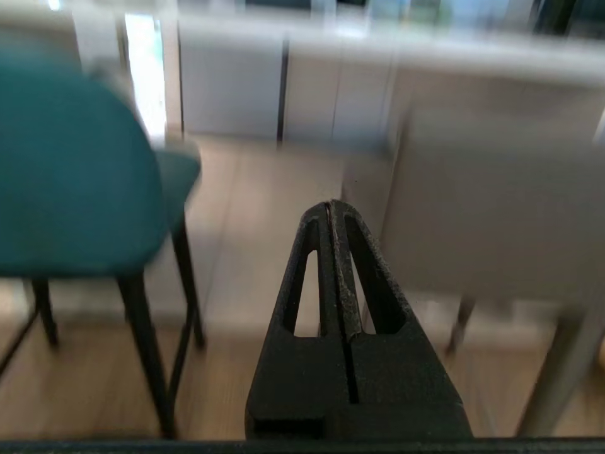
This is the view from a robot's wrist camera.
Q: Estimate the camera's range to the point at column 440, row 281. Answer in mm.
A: It's about 575 mm away.
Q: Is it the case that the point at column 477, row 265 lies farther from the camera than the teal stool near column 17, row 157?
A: Yes.
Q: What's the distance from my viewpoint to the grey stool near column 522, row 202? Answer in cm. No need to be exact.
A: It's 51 cm away.
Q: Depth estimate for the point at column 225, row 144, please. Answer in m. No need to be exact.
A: I'd estimate 2.57 m.
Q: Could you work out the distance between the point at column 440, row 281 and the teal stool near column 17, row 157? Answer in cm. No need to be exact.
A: Straight line: 54 cm.
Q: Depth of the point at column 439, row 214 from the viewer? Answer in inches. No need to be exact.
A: Somewhere near 21 in.
